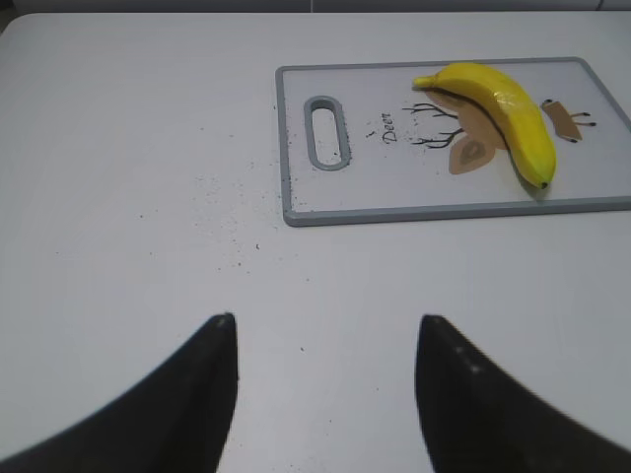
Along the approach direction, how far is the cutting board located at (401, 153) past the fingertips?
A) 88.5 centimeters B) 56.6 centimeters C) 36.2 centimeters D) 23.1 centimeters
C
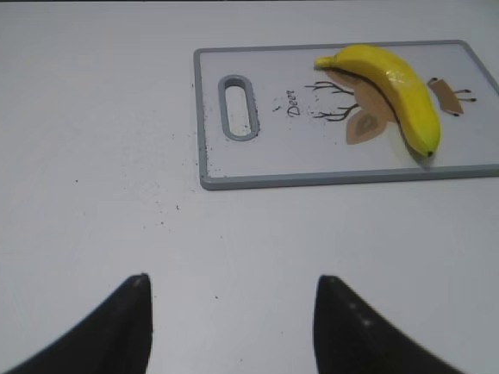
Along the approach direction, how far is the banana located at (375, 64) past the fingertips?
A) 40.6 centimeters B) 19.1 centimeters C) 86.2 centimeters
A
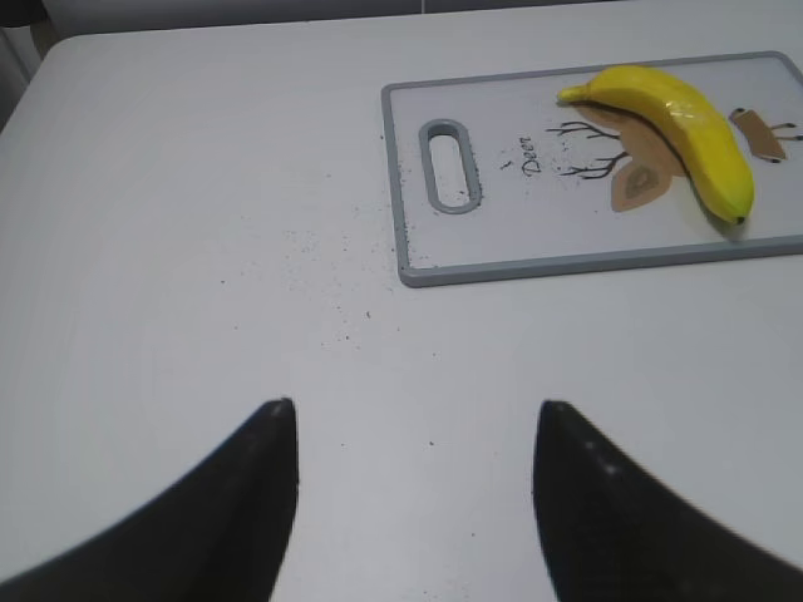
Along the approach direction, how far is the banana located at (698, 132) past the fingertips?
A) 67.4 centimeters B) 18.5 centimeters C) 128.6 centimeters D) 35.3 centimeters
D
